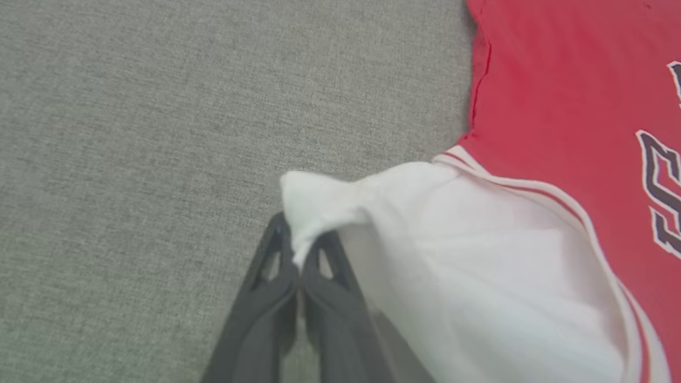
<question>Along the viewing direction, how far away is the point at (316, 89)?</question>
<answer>~8.0 in</answer>
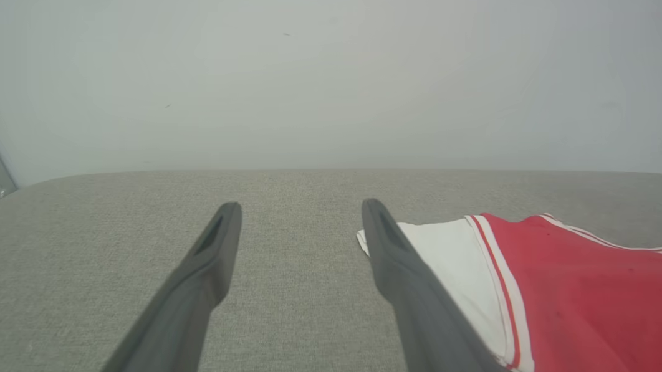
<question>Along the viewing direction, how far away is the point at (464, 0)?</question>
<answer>~19.2 in</answer>
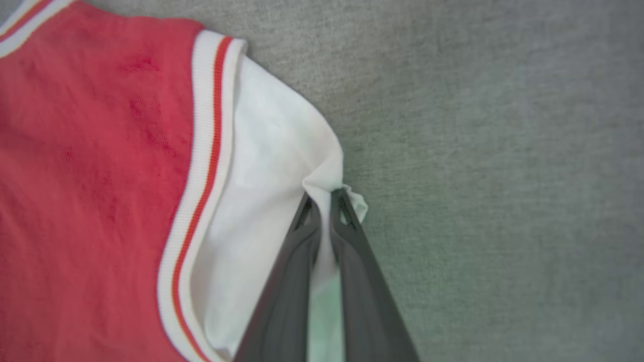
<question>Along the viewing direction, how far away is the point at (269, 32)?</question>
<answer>~3.5 in</answer>
